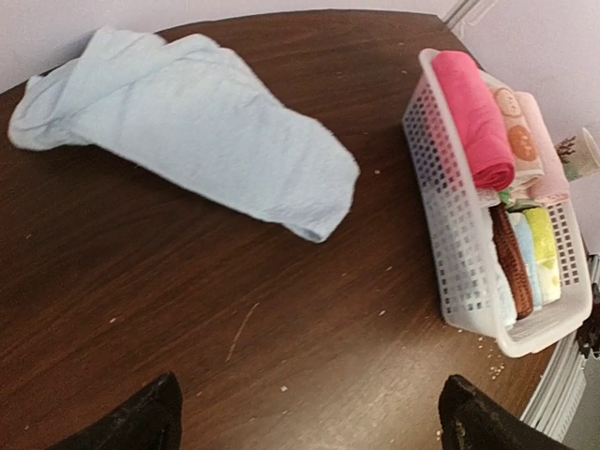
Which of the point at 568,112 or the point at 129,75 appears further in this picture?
the point at 568,112

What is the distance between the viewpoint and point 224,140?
0.866 feet

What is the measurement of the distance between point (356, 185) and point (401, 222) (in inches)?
2.63

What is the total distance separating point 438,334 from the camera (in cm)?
32.0

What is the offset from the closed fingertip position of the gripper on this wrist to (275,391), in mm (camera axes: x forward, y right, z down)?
(150, -29, 79)

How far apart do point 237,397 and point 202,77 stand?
0.923 feet

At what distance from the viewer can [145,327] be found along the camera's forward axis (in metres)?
0.221

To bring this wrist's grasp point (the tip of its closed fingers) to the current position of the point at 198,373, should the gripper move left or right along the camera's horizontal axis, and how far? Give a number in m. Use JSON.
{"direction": "left", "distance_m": 0.089}

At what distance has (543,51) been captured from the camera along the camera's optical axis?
51.0 cm

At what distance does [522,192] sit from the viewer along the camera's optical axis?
0.357m

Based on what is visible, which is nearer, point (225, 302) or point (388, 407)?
point (225, 302)

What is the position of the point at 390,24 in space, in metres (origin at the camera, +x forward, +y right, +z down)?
(0.493, 0.156, -0.397)

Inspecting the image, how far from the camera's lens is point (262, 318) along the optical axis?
0.849 ft

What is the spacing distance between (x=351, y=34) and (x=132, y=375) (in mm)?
529

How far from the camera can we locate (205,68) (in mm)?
257

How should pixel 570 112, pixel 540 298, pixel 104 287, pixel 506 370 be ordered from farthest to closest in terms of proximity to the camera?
pixel 570 112, pixel 506 370, pixel 540 298, pixel 104 287

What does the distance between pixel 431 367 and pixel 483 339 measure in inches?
3.87

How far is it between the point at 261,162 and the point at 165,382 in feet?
0.713

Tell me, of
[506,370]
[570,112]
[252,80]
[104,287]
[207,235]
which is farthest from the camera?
[570,112]

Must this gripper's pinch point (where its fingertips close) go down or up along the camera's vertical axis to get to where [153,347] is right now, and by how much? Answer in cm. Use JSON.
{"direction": "down", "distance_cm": 3.6}

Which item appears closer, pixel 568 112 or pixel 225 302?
pixel 225 302

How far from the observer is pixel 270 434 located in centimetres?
22.9

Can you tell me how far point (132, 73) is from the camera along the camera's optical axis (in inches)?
8.65

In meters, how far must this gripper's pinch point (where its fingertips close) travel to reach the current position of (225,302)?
0.173

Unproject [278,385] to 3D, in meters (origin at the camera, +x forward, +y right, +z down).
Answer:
(0.246, -0.025, 0.127)

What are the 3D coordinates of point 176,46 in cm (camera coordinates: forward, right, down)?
(24.5, -12.4, -17.9)

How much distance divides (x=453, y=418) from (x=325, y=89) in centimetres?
37.4
